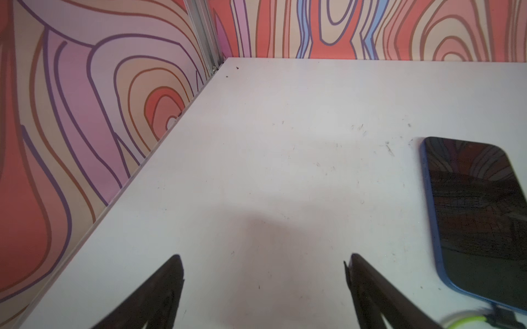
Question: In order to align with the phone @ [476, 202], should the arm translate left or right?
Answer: right

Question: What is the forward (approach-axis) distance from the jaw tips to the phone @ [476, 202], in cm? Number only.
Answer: 7

